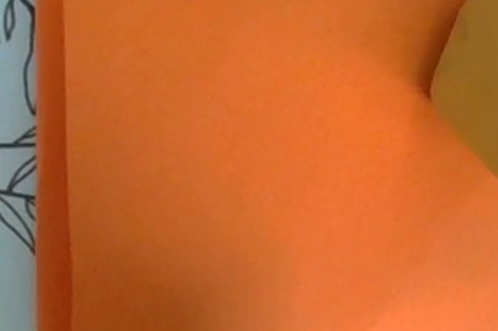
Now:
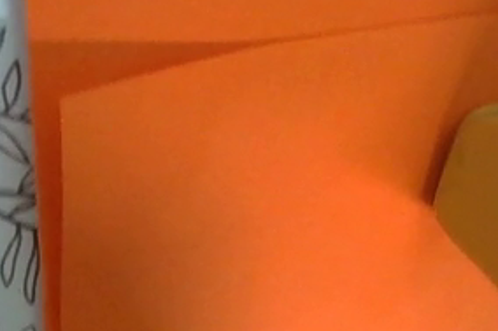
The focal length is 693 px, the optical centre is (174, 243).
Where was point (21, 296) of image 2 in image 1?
out of view
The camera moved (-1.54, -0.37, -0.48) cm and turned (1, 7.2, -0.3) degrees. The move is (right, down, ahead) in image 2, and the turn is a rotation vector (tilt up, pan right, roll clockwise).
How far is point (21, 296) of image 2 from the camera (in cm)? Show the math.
Match in image 1: out of view, so can't triangulate
Depth ≈ 7.2 cm
